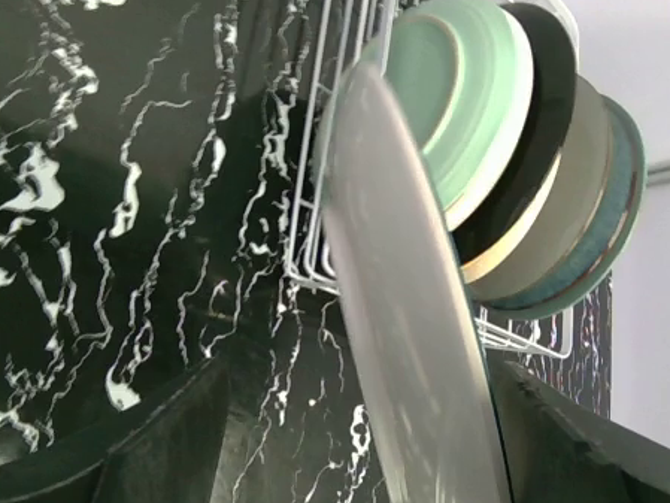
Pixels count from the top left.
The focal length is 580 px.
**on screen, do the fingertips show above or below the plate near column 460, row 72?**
below

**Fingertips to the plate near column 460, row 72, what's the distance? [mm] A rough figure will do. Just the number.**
280

